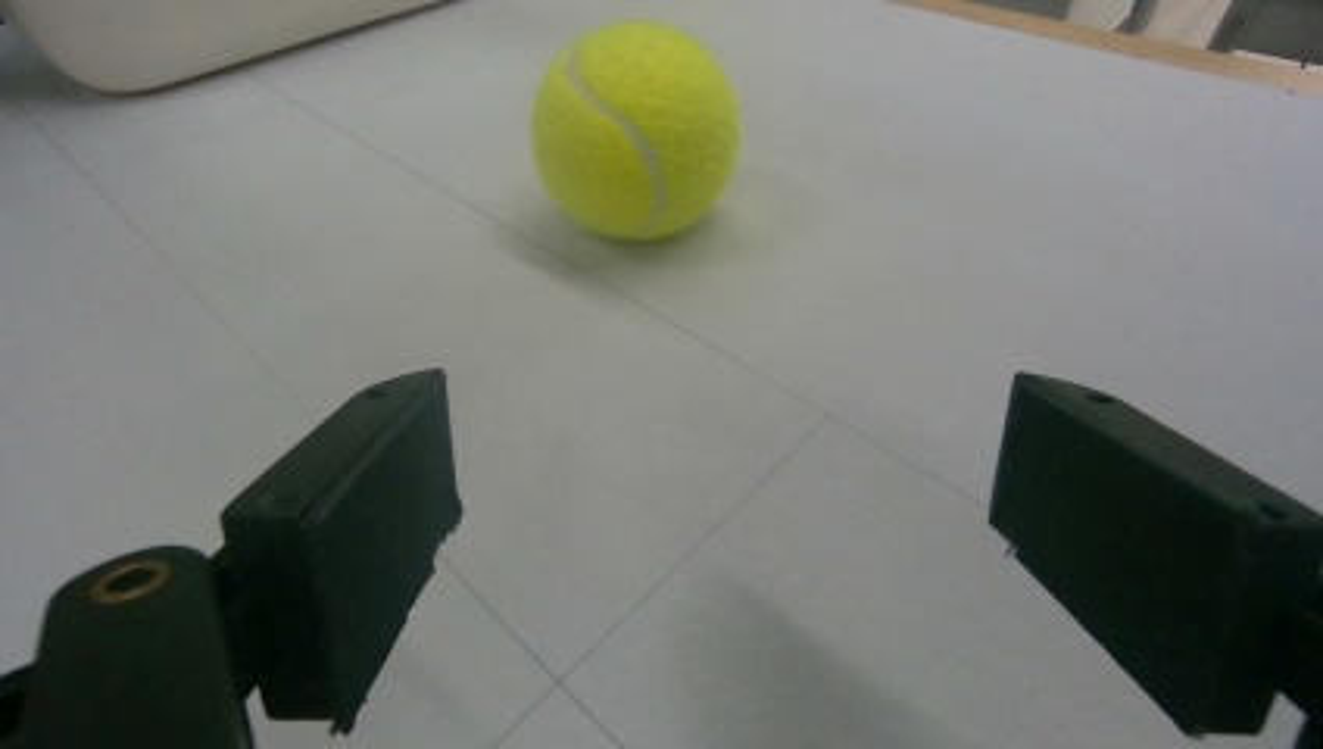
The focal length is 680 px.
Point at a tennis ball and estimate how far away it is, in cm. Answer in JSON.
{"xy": [634, 110], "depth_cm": 18.9}
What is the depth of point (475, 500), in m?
0.16
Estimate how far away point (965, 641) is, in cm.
13.4
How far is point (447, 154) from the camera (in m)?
0.28
